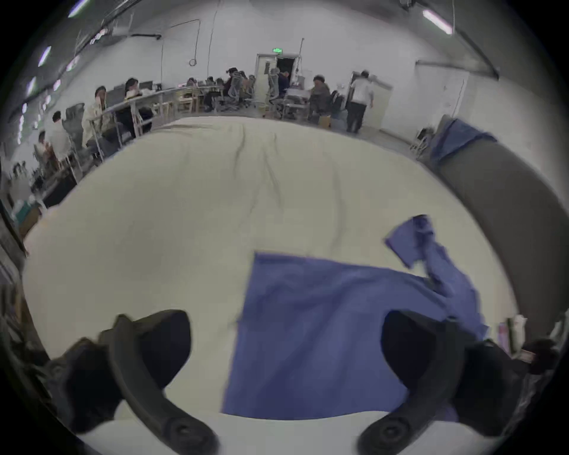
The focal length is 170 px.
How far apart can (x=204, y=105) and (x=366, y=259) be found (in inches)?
207.98

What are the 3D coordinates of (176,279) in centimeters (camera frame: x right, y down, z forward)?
(-16.7, 7.9, 21.8)

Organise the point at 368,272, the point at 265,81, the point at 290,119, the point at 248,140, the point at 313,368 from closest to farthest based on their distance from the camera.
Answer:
the point at 313,368 < the point at 368,272 < the point at 248,140 < the point at 290,119 < the point at 265,81

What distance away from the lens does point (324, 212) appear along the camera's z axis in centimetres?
37.0

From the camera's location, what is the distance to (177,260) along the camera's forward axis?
0.24 m

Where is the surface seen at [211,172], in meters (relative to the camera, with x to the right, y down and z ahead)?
(-0.206, -0.157, 0.430)

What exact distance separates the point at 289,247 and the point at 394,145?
19.126 ft

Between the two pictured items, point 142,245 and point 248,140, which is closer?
point 142,245

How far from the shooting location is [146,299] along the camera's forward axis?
0.18 m

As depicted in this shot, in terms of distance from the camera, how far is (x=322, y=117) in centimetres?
306.0

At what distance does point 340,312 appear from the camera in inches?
8.57

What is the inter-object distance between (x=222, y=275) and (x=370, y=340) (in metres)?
0.24

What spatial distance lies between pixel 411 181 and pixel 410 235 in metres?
0.49

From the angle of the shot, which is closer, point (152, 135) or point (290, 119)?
point (152, 135)

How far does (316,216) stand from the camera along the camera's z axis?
35.7 centimetres

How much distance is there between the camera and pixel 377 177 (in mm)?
570

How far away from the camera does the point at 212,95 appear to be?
10.873ft

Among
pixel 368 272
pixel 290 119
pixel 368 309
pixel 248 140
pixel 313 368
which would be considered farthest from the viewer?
pixel 290 119

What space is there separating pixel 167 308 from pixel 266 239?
19.9cm

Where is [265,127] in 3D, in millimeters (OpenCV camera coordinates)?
(-109, -555, 823)

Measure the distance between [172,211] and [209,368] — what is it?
0.31 m

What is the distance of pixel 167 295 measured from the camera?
0.20m

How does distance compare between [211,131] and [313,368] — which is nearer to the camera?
[313,368]
